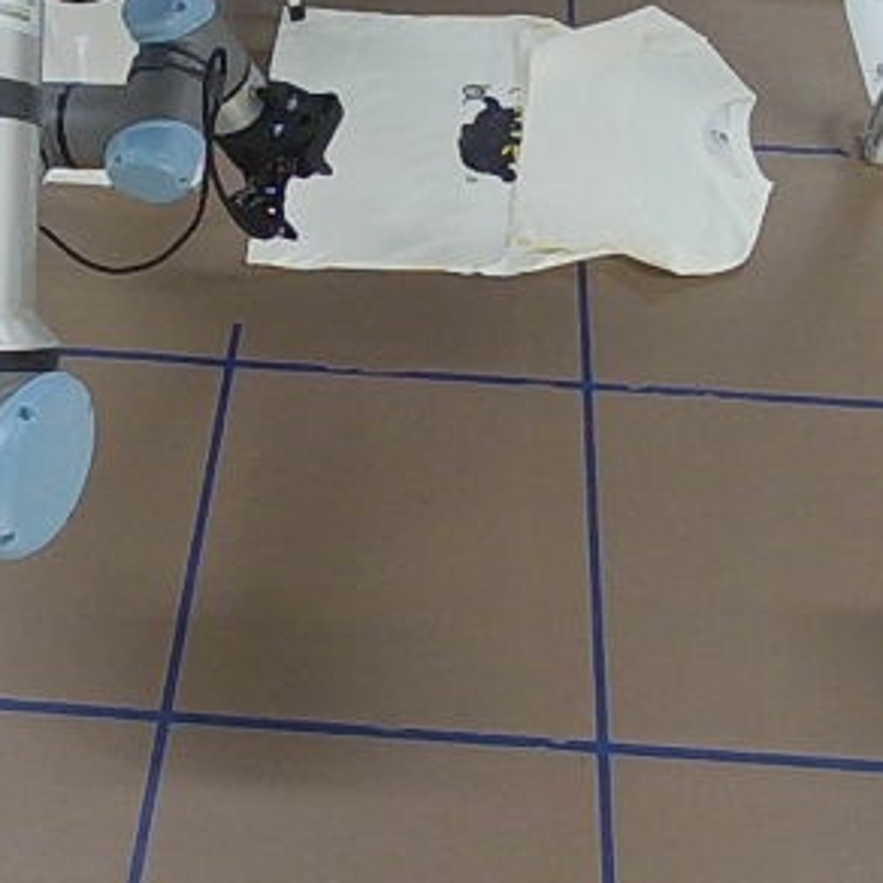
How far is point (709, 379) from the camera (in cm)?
124.2
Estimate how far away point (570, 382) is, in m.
1.24
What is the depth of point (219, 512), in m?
1.15
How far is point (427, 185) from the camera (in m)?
1.41
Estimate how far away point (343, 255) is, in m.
1.33
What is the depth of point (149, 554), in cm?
111.6
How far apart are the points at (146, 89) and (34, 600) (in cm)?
49.8
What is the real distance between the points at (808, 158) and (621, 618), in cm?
71.8
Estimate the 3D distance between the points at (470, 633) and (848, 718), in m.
0.35
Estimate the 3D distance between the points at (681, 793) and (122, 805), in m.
0.49
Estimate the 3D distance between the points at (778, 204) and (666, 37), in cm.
33.4
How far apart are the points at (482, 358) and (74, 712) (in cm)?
56.9
